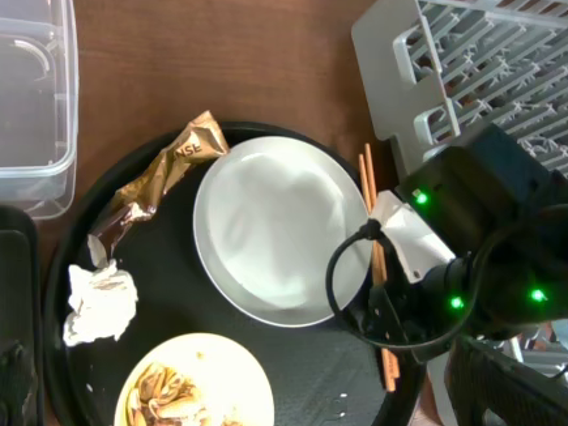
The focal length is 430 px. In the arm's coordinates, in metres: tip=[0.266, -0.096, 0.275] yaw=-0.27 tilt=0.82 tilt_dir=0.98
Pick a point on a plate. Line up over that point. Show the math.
Plate: pixel (278, 209)
Where the gripper would land: (132, 350)
Error right in the picture ≈ 0.132 m
Error up in the picture ≈ 0.136 m
Picture right, in the arm's axes = (cos(yaw), sin(yaw)) = (cos(-0.27), sin(-0.27)) = (0.964, -0.267)
Picture up, in the arm's axes = (-sin(yaw), cos(yaw)) = (0.267, 0.964)
Move = error right · picture right + error up · picture up = 0.132 · (0.964, -0.267) + 0.136 · (0.267, 0.964) = (0.164, 0.096) m
New position = tip + move = (0.266, -0.096) + (0.164, 0.096) = (0.430, 0.000) m
Length of the move = √(0.164² + 0.096²) = 0.190 m
Lined up to begin with (within 0.02 m)? 0.190 ≥ 0.02, so no
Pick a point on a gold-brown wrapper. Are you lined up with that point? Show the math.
Gold-brown wrapper: pixel (200, 145)
Where the gripper would land: (132, 350)
Error right in the picture ≈ 0.043 m
Error up in the picture ≈ 0.179 m
Picture right, in the arm's axes = (cos(yaw), sin(yaw)) = (cos(-0.27), sin(-0.27)) = (0.964, -0.267)
Picture up, in the arm's axes = (-sin(yaw), cos(yaw)) = (0.267, 0.964)
Move = error right · picture right + error up · picture up = 0.043 · (0.964, -0.267) + 0.179 · (0.267, 0.964) = (0.089, 0.161) m
New position = tip + move = (0.266, -0.096) + (0.089, 0.161) = (0.355, 0.065) m
Length of the move = √(0.089² + 0.161²) = 0.184 m
Lined up (within 0.02 m)? 0.184 ≥ 0.02, so no
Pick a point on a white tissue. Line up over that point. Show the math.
White tissue: pixel (105, 294)
Where the gripper would land: (132, 350)
Error right in the picture ≈ -0.027 m
Error up in the picture ≈ 0.040 m
Picture right, in the arm's axes = (cos(yaw), sin(yaw)) = (cos(-0.27), sin(-0.27)) = (0.964, -0.267)
Picture up, in the arm's axes = (-sin(yaw), cos(yaw)) = (0.267, 0.964)
Move = error right · picture right + error up · picture up = -0.027 · (0.964, -0.267) + 0.040 · (0.267, 0.964) = (-0.015, 0.046) m
New position = tip + move = (0.266, -0.096) + (-0.015, 0.046) = (0.251, -0.050) m
Length of the move = √((-0.015)² + 0.046²) = 0.048 m
Lined up to begin with (within 0.02 m)? 0.048 ≥ 0.02, so no
